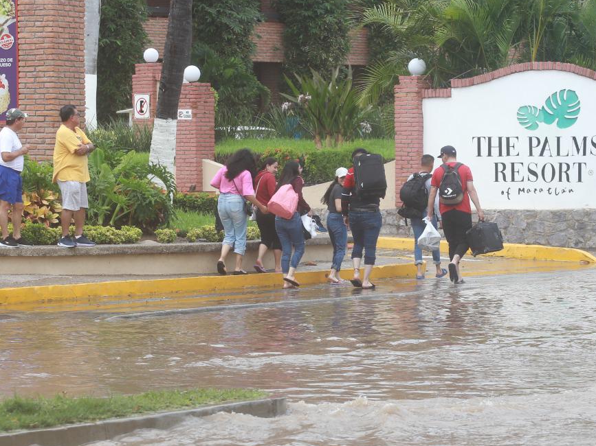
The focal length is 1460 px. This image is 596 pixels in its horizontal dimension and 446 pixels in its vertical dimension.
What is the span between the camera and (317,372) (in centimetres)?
1099

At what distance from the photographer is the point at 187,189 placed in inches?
1158

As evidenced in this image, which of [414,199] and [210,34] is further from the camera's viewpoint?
[210,34]

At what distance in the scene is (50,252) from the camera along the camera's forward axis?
1813 centimetres

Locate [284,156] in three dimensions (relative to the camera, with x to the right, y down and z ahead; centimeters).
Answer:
(-28, -141, 3118)

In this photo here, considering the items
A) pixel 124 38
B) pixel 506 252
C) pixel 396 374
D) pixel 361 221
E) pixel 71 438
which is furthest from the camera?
pixel 124 38

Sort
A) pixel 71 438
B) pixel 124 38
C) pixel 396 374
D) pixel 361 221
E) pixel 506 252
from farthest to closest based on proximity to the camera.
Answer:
pixel 124 38, pixel 506 252, pixel 361 221, pixel 396 374, pixel 71 438

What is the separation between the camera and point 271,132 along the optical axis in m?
36.6

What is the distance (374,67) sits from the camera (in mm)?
38422

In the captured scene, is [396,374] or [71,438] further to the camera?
[396,374]

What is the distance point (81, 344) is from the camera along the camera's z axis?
1271 cm

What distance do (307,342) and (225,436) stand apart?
4550 mm

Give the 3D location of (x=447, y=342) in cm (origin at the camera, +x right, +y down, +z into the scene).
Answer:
(132, 106, 1283)

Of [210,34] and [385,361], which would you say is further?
[210,34]

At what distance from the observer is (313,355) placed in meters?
11.9

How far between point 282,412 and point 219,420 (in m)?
0.56

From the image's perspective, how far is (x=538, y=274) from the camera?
68.5 ft

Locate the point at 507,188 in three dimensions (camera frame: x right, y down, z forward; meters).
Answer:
(3.83, -0.64, 26.70)

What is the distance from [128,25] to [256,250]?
2358cm

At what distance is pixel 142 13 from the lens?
141 feet

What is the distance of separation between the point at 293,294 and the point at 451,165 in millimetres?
2923

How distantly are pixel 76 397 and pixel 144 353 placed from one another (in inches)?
101

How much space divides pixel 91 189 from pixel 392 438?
1223 cm
